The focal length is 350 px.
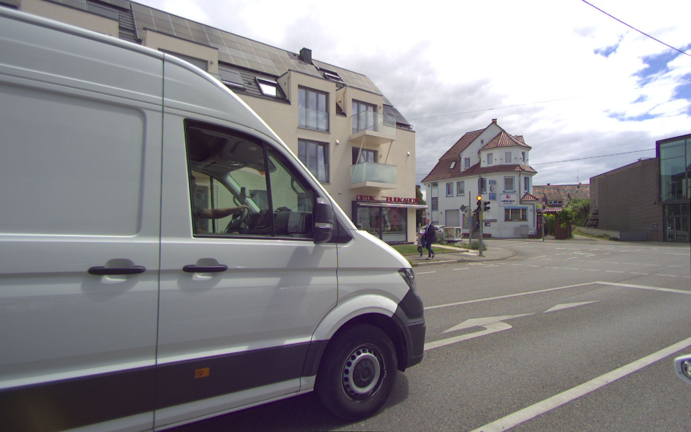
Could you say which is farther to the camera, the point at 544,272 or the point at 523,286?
the point at 544,272

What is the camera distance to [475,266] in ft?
44.2

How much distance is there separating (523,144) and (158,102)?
149 ft

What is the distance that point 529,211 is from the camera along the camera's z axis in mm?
39999

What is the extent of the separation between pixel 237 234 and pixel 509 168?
42622 millimetres

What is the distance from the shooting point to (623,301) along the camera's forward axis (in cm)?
696

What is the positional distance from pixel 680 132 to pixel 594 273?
33.2 m

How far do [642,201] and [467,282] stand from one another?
129 feet

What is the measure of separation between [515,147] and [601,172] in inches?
647

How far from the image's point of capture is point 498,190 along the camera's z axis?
4089 cm

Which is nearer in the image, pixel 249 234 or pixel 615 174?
pixel 249 234

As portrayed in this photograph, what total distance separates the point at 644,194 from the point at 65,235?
47.8 m

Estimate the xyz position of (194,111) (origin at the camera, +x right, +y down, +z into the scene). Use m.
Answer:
(-0.96, -0.64, 2.21)

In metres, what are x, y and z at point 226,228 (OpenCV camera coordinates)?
(-0.80, 0.07, 2.34)

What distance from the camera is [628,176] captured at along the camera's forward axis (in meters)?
38.5

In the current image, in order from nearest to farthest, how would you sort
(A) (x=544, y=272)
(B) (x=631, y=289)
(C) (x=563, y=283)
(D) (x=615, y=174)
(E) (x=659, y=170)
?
(B) (x=631, y=289), (C) (x=563, y=283), (A) (x=544, y=272), (E) (x=659, y=170), (D) (x=615, y=174)

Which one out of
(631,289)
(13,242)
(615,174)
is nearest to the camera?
(13,242)

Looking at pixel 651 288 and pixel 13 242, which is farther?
pixel 651 288

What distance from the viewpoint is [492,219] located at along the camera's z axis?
1625 inches

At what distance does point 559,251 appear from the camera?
66.0ft

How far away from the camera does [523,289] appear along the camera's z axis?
841cm

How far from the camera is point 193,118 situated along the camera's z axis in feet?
7.23

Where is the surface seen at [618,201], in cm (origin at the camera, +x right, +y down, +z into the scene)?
(3128, -194, 4107)
